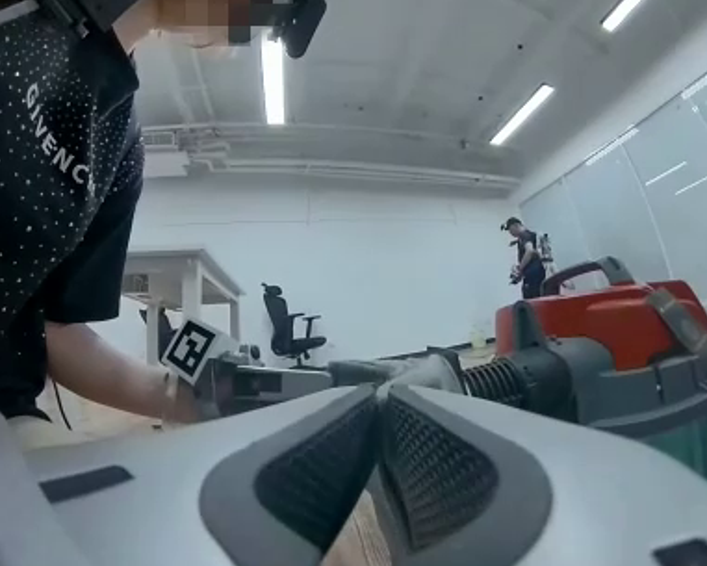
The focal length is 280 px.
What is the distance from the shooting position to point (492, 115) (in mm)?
3979

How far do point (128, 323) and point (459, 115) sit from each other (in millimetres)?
6276

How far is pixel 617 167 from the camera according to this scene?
107.36 inches

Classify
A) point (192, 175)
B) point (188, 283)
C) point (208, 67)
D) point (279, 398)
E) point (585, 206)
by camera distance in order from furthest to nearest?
point (192, 175), point (585, 206), point (208, 67), point (188, 283), point (279, 398)

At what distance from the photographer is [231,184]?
162.96 inches

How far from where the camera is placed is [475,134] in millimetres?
4549

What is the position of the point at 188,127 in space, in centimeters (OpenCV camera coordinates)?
(-215.7, -192.9, 303.4)

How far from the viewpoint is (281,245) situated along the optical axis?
411.2 cm

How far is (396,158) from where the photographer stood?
455.6cm

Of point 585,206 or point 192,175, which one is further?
point 192,175

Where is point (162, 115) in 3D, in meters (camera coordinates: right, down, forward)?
(-2.918, -2.397, 3.376)

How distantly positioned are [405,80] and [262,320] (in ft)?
13.19

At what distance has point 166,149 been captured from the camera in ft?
10.76

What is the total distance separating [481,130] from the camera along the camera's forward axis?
441.1 cm

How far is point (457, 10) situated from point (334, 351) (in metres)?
4.77

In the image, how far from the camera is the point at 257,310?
3888mm

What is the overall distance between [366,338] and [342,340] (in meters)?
0.35

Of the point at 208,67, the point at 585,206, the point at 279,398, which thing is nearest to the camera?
the point at 279,398

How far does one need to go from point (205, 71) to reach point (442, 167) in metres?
4.09

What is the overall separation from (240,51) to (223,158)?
4.785ft

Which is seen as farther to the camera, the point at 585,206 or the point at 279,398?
the point at 585,206

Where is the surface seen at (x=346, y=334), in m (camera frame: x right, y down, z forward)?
(-0.110, 0.748, 4.031)
